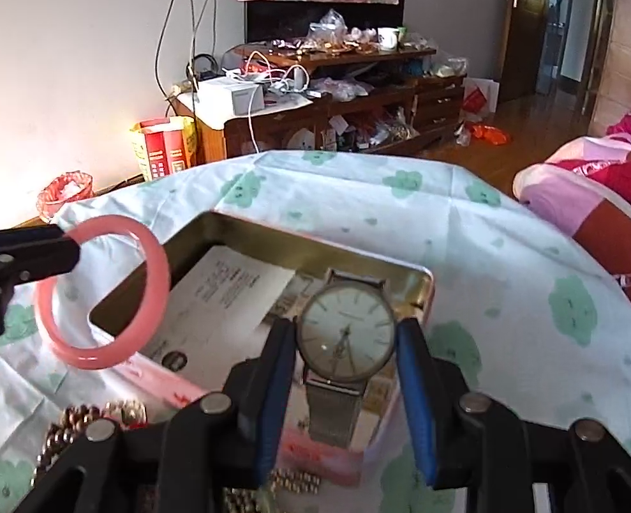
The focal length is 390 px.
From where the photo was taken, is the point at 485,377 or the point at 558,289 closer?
the point at 485,377

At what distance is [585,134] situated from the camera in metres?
2.56

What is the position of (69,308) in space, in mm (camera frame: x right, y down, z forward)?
(-200, 46, 272)

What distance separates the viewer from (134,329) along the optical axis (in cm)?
15.7

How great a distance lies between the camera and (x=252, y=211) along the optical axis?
0.40 m

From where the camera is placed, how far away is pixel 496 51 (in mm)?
2552

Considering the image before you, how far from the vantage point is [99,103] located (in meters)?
1.26

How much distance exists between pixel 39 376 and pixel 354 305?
0.811 ft

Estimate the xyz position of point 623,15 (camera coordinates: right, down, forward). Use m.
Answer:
(2.149, -1.659, 1.697)

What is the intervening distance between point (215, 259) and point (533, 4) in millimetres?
3652

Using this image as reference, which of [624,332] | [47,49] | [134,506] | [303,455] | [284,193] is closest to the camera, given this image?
[134,506]

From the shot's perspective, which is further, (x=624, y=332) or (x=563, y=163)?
(x=563, y=163)

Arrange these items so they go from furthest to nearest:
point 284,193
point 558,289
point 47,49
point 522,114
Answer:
point 522,114 → point 47,49 → point 284,193 → point 558,289

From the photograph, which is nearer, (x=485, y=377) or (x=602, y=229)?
(x=485, y=377)

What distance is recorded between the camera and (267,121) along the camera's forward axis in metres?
1.25

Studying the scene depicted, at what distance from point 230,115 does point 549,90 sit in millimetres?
3819

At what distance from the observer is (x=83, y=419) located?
195 mm

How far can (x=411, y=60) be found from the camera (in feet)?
5.47

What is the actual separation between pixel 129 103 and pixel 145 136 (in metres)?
0.22

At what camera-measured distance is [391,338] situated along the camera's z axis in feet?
0.37

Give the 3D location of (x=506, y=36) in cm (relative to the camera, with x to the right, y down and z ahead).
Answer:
(149.6, -171.9, 245.9)

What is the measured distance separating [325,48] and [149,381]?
1.44 metres

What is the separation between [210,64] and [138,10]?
0.40 m
